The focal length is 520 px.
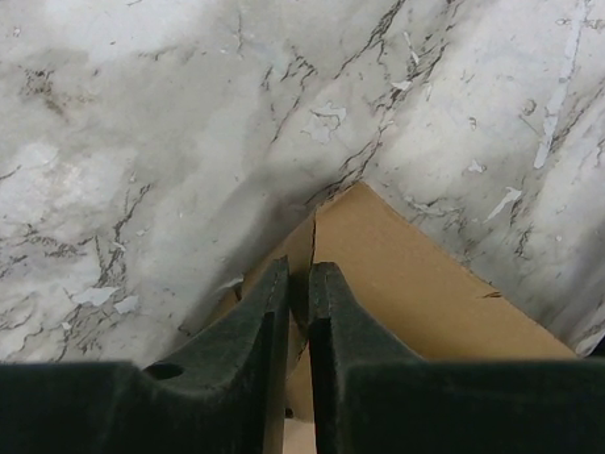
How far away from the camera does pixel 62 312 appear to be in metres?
0.174

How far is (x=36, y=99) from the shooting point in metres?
0.139

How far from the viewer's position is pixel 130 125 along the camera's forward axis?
151mm

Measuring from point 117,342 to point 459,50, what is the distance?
6.16 inches

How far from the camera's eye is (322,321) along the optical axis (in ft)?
0.319

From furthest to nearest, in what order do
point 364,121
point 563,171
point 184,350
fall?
point 563,171 → point 364,121 → point 184,350

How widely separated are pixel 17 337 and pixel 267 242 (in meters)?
0.087

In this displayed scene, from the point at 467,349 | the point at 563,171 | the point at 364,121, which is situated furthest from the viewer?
the point at 563,171

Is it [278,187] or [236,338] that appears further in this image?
[278,187]

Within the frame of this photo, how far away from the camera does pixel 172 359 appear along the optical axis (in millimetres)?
80

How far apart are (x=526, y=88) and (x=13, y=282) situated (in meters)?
0.188

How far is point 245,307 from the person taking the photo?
10.6 cm

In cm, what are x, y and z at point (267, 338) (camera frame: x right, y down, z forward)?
(-0.6, 2.0, 9.2)

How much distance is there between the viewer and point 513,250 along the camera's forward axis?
23.0 centimetres

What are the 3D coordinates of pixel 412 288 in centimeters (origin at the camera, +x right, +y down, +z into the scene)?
(4.0, 2.2, 18.8)

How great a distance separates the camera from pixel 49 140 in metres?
0.146

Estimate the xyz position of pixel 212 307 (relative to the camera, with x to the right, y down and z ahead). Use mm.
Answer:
(-33, 29, 193)

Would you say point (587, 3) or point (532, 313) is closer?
point (587, 3)

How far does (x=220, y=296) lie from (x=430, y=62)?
0.363 ft

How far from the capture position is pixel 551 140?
0.205m

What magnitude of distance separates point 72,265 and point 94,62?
0.065 metres

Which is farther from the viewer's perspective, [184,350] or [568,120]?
[568,120]

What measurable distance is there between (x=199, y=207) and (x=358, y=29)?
0.249ft
